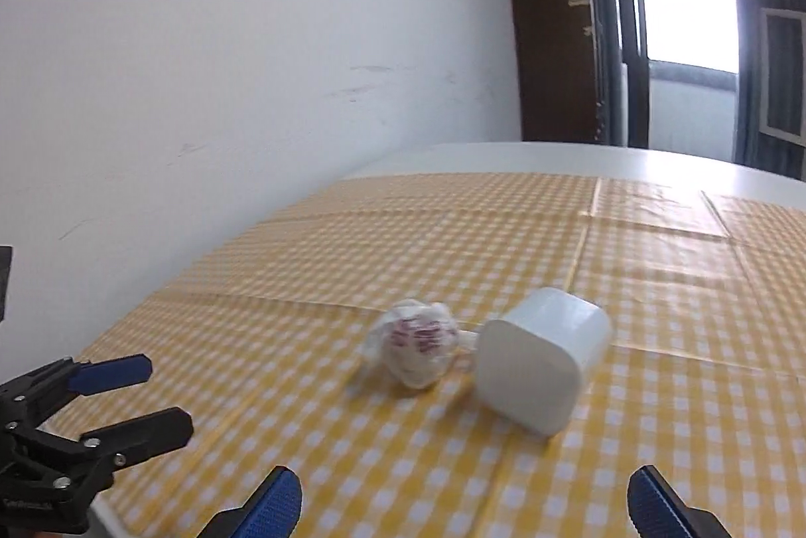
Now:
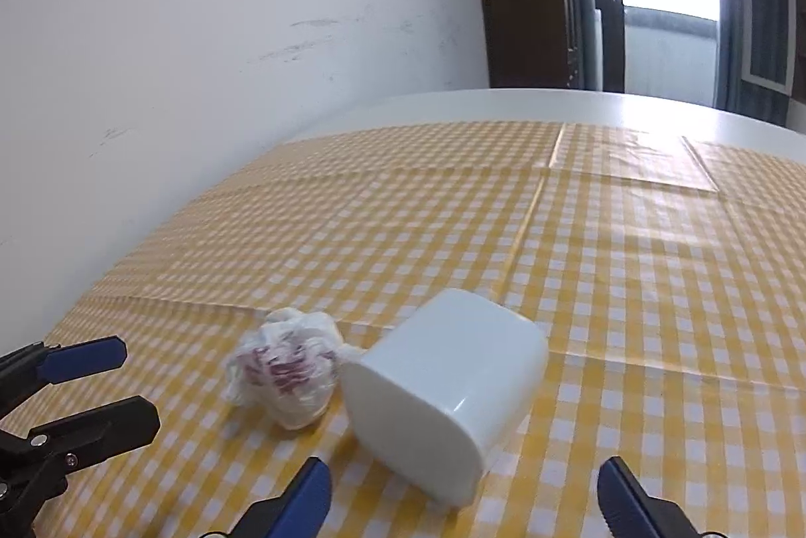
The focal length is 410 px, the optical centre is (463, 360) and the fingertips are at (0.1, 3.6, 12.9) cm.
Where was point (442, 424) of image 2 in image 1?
[555, 357]
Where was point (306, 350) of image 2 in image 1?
[439, 323]
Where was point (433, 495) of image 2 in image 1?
[531, 429]
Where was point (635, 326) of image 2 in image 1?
[664, 331]
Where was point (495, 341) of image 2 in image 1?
[582, 320]
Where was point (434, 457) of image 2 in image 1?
[542, 395]
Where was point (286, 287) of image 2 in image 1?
[384, 294]
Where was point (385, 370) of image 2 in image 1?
[521, 324]
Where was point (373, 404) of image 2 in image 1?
[500, 357]
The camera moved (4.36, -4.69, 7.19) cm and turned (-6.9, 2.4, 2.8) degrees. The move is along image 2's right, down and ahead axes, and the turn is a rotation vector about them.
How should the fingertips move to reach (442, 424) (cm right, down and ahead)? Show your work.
Same point in image 1: (555, 357)
Lens distortion: small
Without the rotation = (555, 357) rotated by (6.9, -2.4, -2.8) degrees = (536, 303)
Disparity in y = 303 - 424 = -121 px
Pixels from centre = 303 - 360 = -57 px
Depth = (focal length * move down - pixels from centre * move ahead) / disparity = (410 * (-4.69) - (-57) * 7.19) / (-121) = (-1922.9 - (-409.83)) / (-121) = -1513.07 / (-121) = 12.5 cm
Right of the camera = (x - centre x) * depth / focal length = (442 - 463) * 12.5 / 410 = -0.6 cm
Down from the camera = (y - centre y) * depth / focal length = (424 - 360) * 12.5 / 410 = 2.0 cm
From the fingertips = (right, down, depth) - fingertips = (-0.6, 2.0, 12.5) - (0.1, 3.6, 12.9) = (-0.7, -1.6, -0.4) cm
Between the fingers? maybe
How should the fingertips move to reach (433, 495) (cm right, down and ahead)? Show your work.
Same point in image 1: (531, 429)
Lens distortion: small
Without the rotation = (531, 429) rotated by (6.9, -2.4, -2.8) degrees = (515, 376)
Disparity in y = 376 - 495 = -119 px
Pixels from centre = 376 - 360 = 16 px
Depth = (focal length * move down - pixels from centre * move ahead) / disparity = (410 * (-4.69) - 16 * 7.19) / (-119) = (-1922.9 - 115.04) / (-119) = -2037.94 / (-119) = 17.1 cm
Right of the camera ~ -1.3 cm
Down from the camera ~ 5.8 cm
From the fingertips = (right, down, depth) - fingertips = (-1.3, 5.8, 17.1) - (0.1, 3.6, 12.9) = (-1.4, 2.2, 4.2) cm
Between the fingers? no
